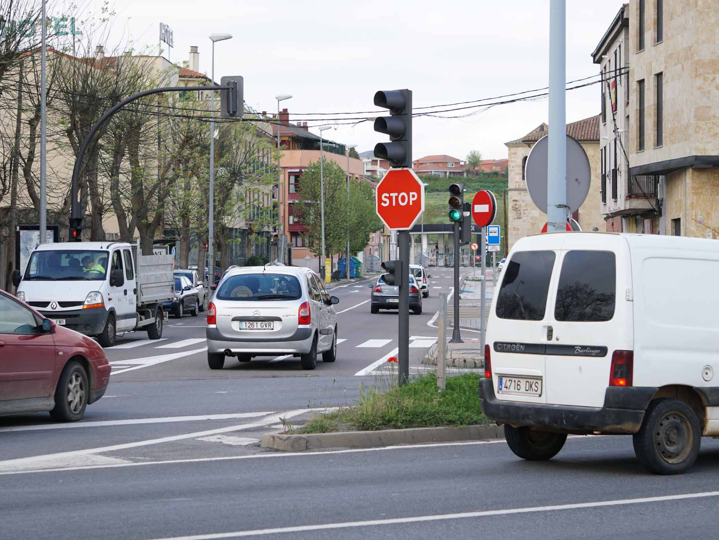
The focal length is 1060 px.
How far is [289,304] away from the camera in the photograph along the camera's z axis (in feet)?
60.6

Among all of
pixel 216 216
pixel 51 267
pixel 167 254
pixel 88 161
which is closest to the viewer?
pixel 51 267

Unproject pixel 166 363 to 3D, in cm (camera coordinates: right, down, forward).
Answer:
(-377, 182, 2057)

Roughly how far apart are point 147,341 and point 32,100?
14.2 m

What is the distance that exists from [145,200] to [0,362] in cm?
3429

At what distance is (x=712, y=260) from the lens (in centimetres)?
920

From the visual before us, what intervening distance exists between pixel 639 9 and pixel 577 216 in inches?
1557

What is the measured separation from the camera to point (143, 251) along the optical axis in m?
47.6

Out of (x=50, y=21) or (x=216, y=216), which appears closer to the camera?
(x=50, y=21)

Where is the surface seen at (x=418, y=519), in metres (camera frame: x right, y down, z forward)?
(0.39, 1.64, 6.94)

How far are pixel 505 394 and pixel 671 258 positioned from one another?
5.90 ft

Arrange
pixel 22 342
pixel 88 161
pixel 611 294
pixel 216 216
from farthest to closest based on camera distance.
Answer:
pixel 216 216
pixel 88 161
pixel 22 342
pixel 611 294

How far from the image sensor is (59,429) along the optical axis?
11.3 meters

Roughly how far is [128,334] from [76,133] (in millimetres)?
11442

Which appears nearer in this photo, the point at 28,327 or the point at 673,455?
the point at 673,455

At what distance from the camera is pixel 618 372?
845cm

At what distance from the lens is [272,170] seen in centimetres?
6174

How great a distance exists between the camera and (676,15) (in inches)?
1294

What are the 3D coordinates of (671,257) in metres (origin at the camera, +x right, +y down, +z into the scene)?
(2.60, -0.11, 8.86)

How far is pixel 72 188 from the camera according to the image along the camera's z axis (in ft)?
96.7

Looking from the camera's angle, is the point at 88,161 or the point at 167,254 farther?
the point at 88,161

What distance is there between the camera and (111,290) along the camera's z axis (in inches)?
915

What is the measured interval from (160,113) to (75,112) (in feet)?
11.5
